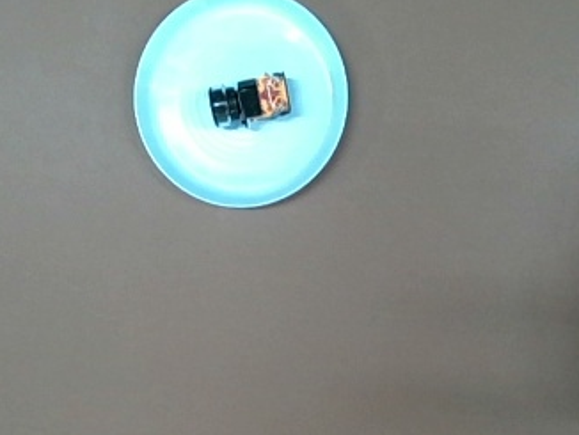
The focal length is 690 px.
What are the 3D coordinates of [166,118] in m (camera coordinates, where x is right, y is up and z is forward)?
(-0.109, 0.086, 0.622)

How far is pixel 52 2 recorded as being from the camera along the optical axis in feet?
2.08

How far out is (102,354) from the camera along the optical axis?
25.14 inches

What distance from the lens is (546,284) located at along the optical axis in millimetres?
616

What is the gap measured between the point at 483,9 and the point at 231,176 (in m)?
0.26

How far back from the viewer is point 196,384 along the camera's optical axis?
0.64 metres

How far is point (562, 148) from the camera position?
24.14 inches

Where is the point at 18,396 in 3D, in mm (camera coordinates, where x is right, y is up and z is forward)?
(-261, -172, 644)

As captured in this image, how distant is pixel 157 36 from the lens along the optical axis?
0.61 m

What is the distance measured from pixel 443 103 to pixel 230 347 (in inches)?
11.40

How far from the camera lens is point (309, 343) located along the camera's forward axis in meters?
0.63

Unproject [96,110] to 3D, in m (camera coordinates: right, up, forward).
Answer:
(-0.173, 0.094, 0.634)

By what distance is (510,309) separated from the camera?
618 millimetres

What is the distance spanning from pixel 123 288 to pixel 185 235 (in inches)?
3.04

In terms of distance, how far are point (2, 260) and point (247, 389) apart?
260 mm

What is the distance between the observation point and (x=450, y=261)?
620 mm

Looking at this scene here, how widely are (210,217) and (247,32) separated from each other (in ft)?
0.54

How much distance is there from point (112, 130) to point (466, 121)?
0.31m
